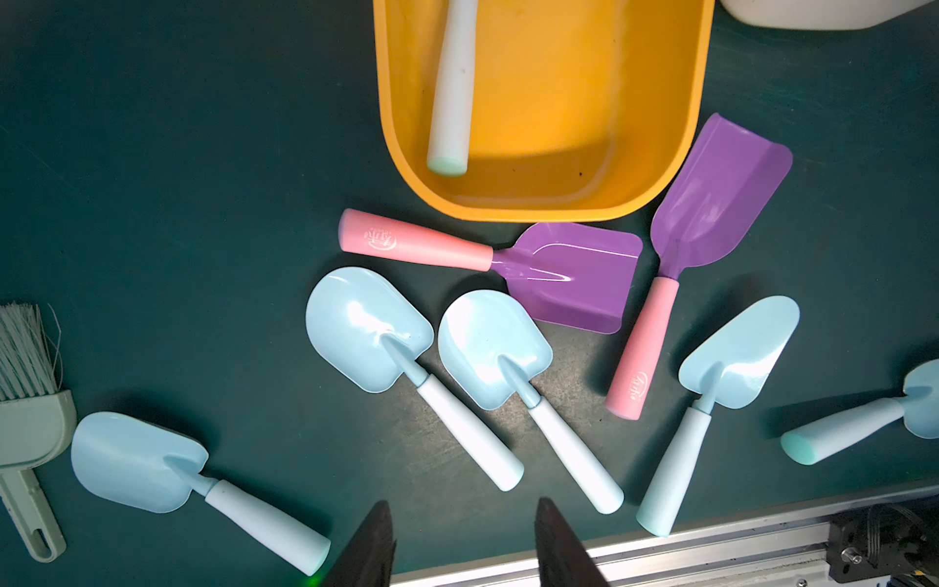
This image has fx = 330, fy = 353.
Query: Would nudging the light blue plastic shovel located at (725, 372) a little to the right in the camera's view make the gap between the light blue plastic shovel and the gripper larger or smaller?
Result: larger
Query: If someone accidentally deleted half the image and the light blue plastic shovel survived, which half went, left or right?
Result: left
